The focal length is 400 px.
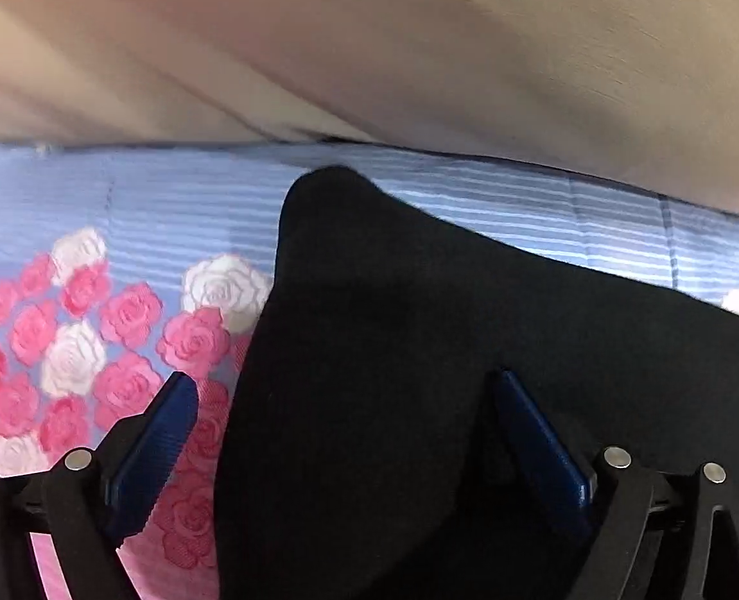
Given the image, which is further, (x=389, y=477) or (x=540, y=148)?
(x=540, y=148)

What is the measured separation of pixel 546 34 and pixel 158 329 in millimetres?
198

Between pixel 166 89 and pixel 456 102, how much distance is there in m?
0.151

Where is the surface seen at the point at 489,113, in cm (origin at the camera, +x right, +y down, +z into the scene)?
(5.8, -8.7, 16.7)

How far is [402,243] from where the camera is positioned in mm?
141

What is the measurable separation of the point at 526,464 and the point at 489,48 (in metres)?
0.144

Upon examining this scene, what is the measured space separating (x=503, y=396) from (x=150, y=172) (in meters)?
0.226

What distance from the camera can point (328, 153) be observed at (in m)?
0.219

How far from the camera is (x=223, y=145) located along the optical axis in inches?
8.62

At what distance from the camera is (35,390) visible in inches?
5.04

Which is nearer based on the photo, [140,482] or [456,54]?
[140,482]

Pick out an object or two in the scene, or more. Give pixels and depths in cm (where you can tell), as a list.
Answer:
- rose-patterned sheet (20,300): 15.2 cm
- black pants (438,351)

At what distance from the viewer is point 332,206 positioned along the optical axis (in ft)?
0.488

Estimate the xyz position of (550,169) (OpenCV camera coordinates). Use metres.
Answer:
(0.114, -0.079, 0.218)

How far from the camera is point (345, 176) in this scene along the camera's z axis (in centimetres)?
15.8

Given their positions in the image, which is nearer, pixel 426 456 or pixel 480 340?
pixel 426 456

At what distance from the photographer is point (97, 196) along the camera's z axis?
197 millimetres

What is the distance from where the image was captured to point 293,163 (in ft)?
0.705
